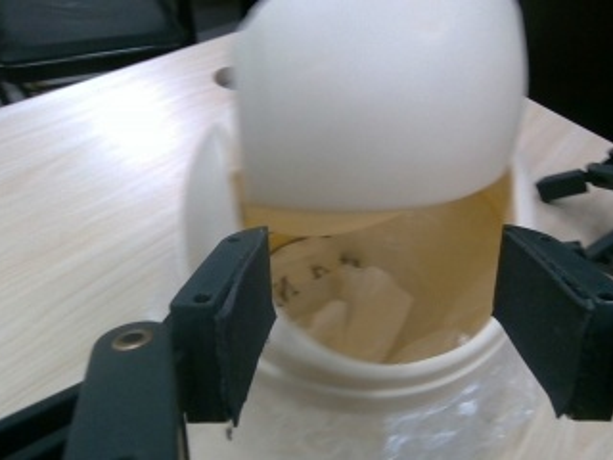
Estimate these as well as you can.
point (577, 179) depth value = 0.336 m
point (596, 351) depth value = 0.066 m
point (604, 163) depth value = 0.323 m
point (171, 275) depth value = 0.306 m
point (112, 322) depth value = 0.282 m
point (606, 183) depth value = 0.318 m
